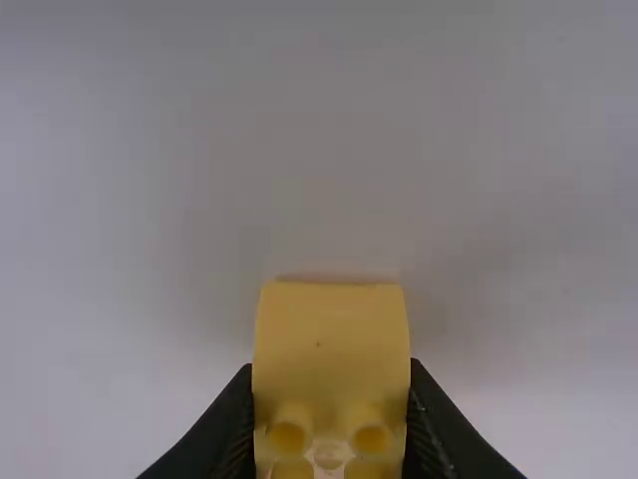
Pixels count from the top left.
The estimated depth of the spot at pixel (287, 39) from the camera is 6.6 cm.
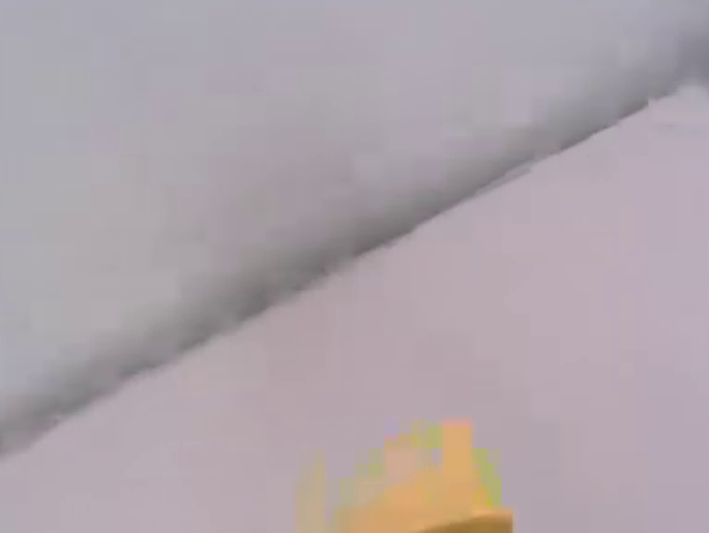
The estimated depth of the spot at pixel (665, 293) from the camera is 36.4 cm.
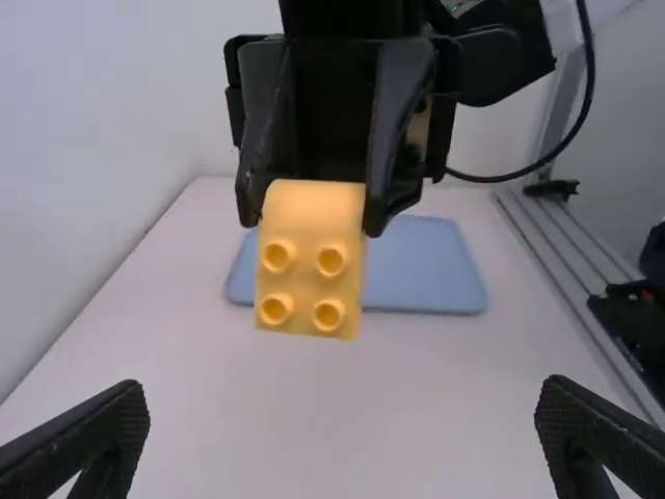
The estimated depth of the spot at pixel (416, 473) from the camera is 37.2 cm.
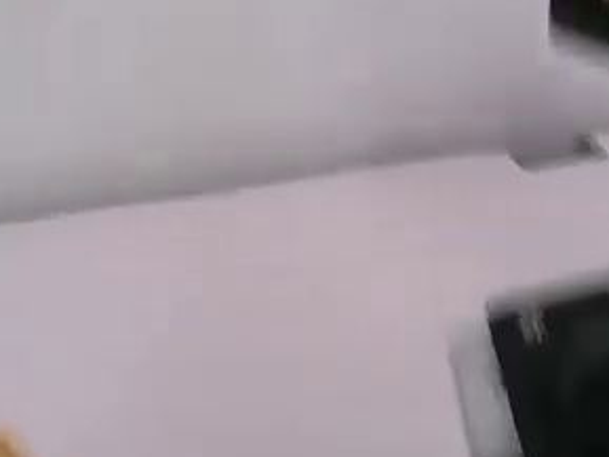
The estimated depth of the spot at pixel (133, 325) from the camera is 46.8 cm.
